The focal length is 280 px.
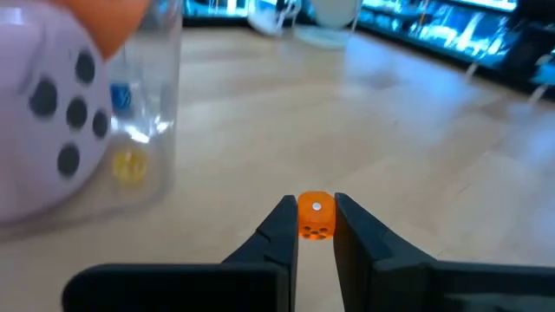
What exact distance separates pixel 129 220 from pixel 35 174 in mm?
44

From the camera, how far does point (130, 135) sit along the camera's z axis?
197mm

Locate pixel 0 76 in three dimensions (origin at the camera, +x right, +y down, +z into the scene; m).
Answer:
(-0.099, -0.029, 0.099)

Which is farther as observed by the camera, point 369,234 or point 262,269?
point 369,234

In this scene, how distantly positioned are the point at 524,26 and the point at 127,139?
65.0 cm

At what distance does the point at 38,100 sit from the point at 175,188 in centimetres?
7.6

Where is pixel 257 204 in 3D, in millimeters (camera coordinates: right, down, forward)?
(-14, 28, 173)

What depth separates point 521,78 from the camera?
1.747ft

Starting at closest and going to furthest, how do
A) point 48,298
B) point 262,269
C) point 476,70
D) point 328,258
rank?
point 262,269 < point 48,298 < point 328,258 < point 476,70

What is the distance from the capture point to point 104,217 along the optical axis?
0.454 ft

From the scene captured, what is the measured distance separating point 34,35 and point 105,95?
0.152 feet

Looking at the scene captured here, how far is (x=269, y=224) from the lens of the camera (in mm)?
79

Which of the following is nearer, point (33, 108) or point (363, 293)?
point (363, 293)

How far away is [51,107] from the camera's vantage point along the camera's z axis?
116 millimetres

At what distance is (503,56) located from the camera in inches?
20.84

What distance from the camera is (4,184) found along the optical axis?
0.384ft

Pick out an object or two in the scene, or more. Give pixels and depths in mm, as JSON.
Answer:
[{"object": "small orange die", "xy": [316, 217], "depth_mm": 99}]

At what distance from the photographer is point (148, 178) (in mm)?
166
